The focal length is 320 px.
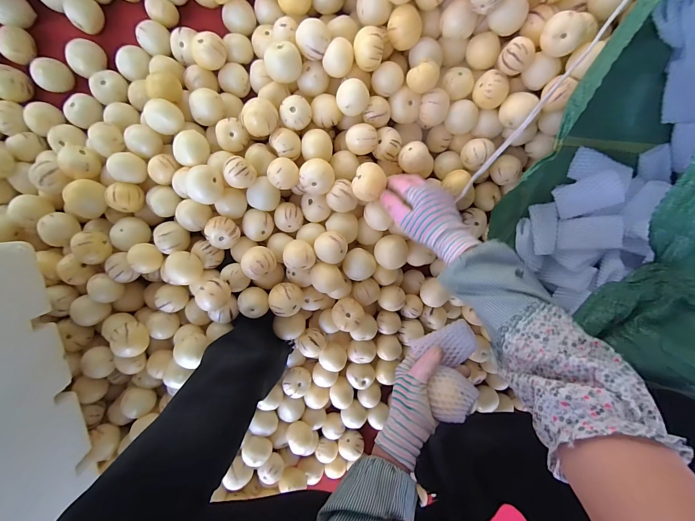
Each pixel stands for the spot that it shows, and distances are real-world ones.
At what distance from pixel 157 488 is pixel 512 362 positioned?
0.365 metres

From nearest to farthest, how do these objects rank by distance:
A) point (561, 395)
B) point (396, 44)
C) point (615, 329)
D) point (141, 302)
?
point (561, 395)
point (615, 329)
point (396, 44)
point (141, 302)

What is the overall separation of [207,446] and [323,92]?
508mm

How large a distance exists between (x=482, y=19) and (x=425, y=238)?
34.8 cm

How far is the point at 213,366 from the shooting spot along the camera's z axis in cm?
42.6

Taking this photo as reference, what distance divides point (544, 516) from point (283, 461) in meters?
0.425

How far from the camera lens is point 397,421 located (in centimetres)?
39.5

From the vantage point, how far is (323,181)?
48.0 centimetres

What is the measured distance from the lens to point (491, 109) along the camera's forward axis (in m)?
0.505

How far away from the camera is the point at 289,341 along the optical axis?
1.899 ft

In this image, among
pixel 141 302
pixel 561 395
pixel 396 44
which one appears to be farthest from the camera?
pixel 141 302

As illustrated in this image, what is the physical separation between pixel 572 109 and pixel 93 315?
0.761 m

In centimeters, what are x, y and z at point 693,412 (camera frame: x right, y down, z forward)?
(42.6, 18.7, 39.8)

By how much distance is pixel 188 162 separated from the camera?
49.3 cm

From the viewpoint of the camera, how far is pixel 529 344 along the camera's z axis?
32.2 cm

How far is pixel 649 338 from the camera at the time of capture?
1.358 feet

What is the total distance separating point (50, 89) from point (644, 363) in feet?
3.209

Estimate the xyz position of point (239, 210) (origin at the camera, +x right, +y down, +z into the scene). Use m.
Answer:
(-0.172, -0.080, 0.515)

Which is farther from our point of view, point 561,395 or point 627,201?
point 627,201

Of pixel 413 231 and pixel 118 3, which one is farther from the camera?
pixel 118 3

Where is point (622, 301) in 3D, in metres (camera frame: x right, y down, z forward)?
(0.361, 0.055, 0.425)

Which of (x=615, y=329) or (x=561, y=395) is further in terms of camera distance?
(x=615, y=329)

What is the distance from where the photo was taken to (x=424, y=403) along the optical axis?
39.9 centimetres
